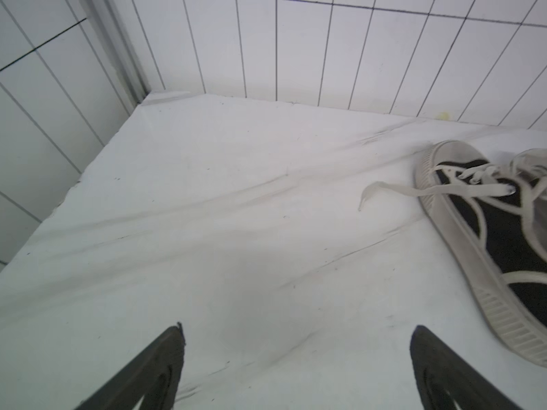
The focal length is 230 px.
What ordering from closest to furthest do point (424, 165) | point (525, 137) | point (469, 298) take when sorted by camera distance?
point (469, 298)
point (424, 165)
point (525, 137)

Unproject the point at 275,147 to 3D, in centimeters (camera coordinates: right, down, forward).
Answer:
(0.4, -7.9, 33.9)

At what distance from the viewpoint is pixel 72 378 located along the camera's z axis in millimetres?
184

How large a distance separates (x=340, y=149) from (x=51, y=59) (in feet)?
1.314

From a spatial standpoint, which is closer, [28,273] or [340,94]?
[28,273]

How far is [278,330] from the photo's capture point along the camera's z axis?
0.656 ft

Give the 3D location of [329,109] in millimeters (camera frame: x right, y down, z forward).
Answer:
(101, -159, 405)

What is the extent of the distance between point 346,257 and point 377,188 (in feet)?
0.357

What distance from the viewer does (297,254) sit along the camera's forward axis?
0.240 m

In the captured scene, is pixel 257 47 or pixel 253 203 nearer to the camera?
pixel 253 203

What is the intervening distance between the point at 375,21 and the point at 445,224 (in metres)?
0.284

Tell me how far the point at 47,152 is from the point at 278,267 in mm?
326

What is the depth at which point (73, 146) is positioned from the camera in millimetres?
344

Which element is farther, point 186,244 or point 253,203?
point 253,203

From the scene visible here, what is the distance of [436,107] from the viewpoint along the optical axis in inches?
15.49

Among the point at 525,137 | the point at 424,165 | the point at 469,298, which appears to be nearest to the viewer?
the point at 469,298

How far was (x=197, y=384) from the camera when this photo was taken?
18.0 centimetres

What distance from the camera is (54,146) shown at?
0.321 metres

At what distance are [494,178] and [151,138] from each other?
41.7 centimetres

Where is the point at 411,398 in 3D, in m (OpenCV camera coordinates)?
(0.108, 0.142, 0.173)

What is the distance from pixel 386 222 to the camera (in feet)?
0.861

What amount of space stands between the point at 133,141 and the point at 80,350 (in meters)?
0.248

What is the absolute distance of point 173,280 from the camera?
0.225 m
